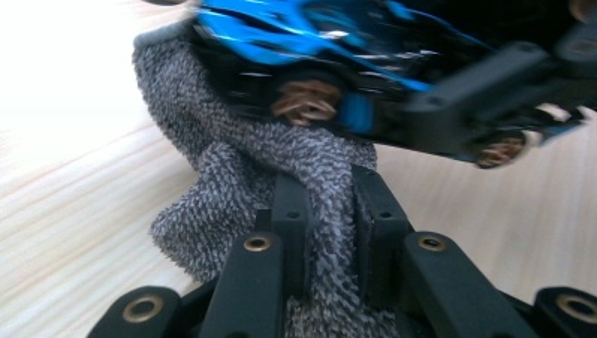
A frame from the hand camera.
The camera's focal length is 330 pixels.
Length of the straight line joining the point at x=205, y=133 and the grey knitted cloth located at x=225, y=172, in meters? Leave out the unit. 0.033
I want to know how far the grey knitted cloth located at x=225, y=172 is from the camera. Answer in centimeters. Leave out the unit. 10.5
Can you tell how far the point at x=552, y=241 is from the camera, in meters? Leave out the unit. 0.223
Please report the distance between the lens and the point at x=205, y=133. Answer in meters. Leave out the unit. 0.131
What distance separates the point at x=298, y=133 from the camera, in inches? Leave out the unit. 3.7
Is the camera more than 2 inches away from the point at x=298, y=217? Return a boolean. true
